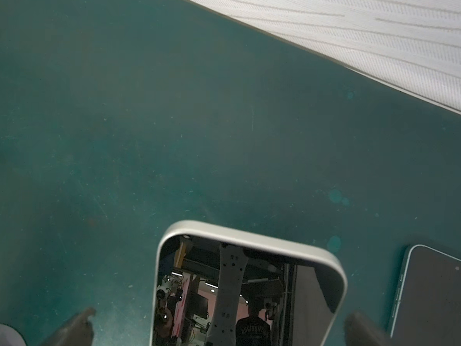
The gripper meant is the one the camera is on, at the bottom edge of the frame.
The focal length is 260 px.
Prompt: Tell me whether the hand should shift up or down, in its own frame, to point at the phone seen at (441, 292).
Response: down

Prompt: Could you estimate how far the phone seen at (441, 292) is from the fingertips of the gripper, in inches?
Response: 9.7

